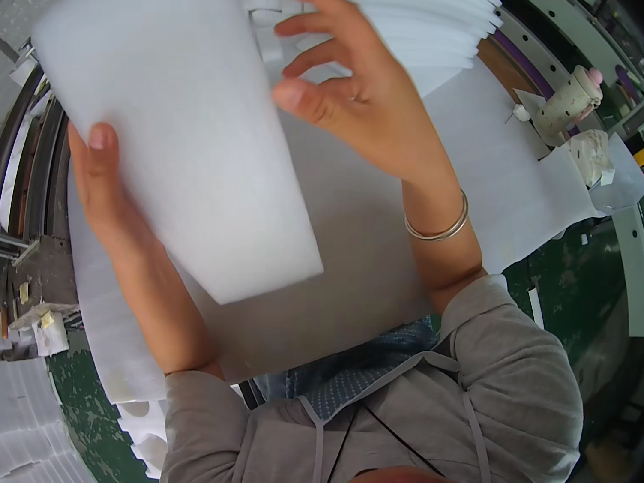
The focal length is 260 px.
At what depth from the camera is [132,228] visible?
0.127 metres

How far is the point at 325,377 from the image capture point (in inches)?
15.02

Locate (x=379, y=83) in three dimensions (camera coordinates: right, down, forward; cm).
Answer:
(3.1, -8.0, 11.4)

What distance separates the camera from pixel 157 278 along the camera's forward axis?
0.175 metres

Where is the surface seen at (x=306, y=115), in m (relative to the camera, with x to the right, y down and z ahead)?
(-0.007, -0.060, 0.116)

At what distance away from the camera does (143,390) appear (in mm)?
322

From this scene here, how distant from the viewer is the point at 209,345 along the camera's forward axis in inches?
11.42

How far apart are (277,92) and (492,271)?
400mm

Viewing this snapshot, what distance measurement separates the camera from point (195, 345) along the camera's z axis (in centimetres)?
25.6

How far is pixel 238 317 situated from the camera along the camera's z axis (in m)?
0.312

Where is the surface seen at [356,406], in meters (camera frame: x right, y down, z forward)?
(0.039, 0.172, 0.236)

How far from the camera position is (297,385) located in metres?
0.402

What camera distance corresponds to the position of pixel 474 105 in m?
0.407
